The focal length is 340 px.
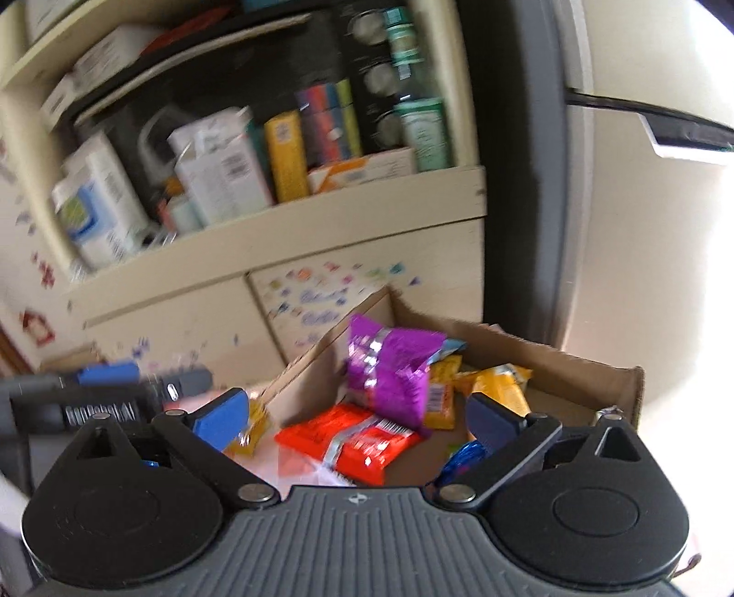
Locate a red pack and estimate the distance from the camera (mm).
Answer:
[353, 441], 245 mm

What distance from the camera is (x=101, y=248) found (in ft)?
1.095

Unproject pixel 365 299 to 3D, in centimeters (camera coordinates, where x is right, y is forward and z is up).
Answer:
(0.8, 36.8, 1.7)

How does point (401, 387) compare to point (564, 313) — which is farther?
point (564, 313)

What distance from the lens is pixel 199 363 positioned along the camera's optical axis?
42.2 cm

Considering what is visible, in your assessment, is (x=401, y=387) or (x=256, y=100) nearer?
(x=401, y=387)

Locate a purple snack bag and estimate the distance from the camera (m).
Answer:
(390, 372), 0.285 m

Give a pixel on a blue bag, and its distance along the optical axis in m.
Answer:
(464, 459), 0.210 m

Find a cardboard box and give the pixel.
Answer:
(574,368)

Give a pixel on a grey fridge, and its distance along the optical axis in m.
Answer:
(642, 230), 0.255 m

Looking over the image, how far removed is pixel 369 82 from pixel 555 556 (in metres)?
0.417

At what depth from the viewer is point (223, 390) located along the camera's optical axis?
452 millimetres

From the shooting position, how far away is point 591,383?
257 mm

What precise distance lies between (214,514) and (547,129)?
0.399 m

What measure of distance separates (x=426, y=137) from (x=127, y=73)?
0.367m

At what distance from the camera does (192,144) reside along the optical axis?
27.0 cm

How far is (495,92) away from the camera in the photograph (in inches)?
13.40

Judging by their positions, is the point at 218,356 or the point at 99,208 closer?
the point at 99,208

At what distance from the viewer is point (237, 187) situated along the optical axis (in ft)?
1.004

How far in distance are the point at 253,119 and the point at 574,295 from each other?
0.402 meters

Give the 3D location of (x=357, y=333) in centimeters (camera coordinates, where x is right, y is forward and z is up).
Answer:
(0.0, 31.6, -1.7)

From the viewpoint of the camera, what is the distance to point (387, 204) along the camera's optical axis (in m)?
0.334
